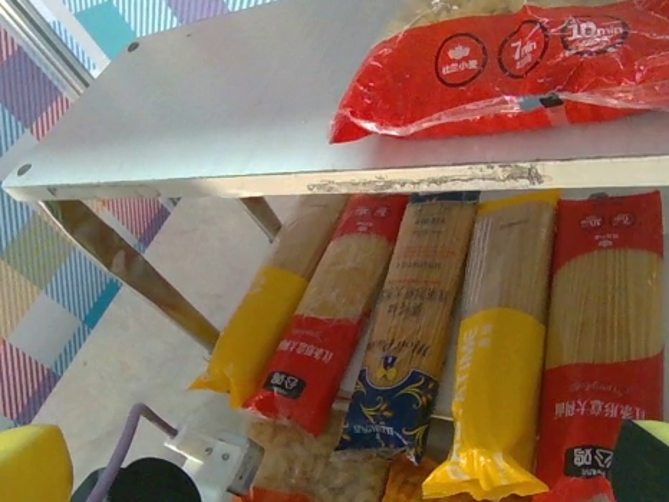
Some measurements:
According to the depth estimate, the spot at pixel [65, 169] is 407 millimeters from the camera.
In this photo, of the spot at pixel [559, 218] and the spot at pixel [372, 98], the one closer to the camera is the spot at pixel [372, 98].
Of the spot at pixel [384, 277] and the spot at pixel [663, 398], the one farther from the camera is the spot at pixel [384, 277].
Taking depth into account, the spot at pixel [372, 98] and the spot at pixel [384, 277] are 358 millimeters apart.
